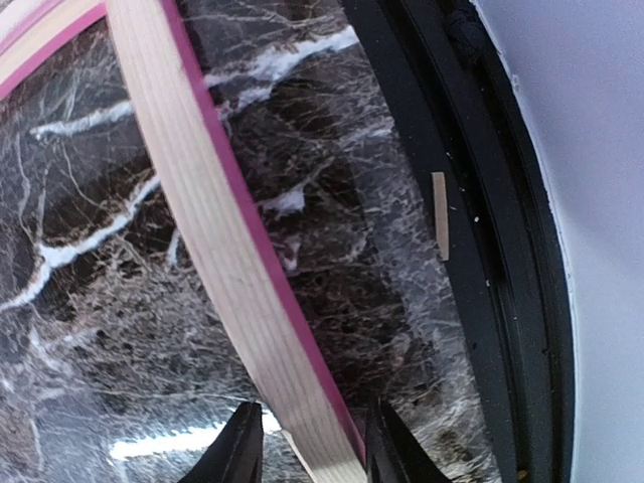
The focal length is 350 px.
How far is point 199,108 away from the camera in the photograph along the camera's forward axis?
8.4 centimetres

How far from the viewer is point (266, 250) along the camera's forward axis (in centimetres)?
9.2

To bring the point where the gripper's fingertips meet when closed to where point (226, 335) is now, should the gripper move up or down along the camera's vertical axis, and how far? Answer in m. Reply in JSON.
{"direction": "up", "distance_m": 0.023}

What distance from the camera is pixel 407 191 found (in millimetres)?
94

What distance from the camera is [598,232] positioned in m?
0.110

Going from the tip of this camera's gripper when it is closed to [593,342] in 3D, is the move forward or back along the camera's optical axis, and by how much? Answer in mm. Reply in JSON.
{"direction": "forward", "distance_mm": 30}

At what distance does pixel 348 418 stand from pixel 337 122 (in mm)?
89

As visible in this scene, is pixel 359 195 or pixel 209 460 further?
pixel 359 195

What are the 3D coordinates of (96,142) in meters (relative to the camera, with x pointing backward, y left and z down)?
(-0.094, 0.070, -0.032)

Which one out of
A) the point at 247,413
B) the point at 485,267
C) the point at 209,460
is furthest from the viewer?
the point at 485,267

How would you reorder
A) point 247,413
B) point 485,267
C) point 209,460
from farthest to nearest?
1. point 485,267
2. point 247,413
3. point 209,460

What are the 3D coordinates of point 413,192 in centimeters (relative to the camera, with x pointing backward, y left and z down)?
(-9.4, -2.8, -1.4)

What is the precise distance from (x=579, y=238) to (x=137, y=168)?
6.90 inches

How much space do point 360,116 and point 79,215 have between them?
9.5cm

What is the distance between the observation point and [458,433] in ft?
0.344

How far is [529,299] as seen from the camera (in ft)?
0.364

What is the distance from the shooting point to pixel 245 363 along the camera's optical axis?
9.4cm

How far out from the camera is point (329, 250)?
0.097m

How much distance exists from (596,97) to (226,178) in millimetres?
129

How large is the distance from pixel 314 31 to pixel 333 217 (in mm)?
56

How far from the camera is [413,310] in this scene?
0.099m

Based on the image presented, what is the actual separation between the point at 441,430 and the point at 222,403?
7.7 centimetres

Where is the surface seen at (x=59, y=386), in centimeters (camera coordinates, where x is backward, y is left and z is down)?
(-10.7, 10.4, 5.9)

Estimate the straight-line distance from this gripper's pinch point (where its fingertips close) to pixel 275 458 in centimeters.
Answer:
3.2

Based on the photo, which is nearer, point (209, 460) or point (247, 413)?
point (209, 460)

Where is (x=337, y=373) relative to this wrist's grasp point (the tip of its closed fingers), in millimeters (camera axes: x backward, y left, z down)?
(-8, -7, -11)

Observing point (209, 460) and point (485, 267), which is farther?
point (485, 267)
